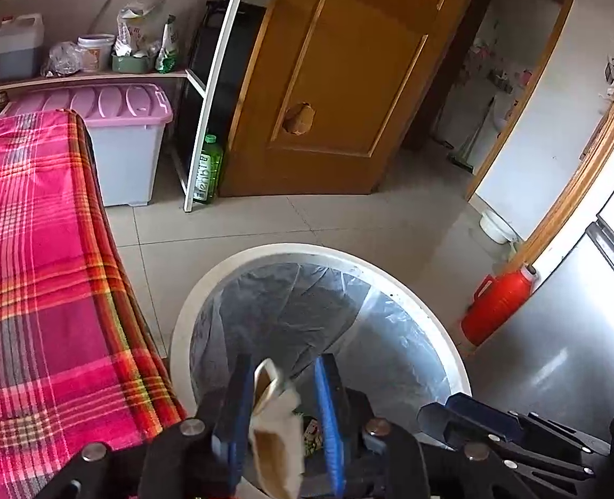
**How much more depth does the spot at [366, 122] have than the cream wrapper at [277, 441]? Use centimetres.**
It's 113.3 cm farther away.

**How much more depth does the spot at [366, 162] have than the plaid-covered table at [21, 287]? Use centimetres.**
It's 129.3 cm farther away.

**How much more depth does the spot at [351, 49] have than the white bin at [442, 333]? Use centimetres.**
It's 67.9 cm farther away.

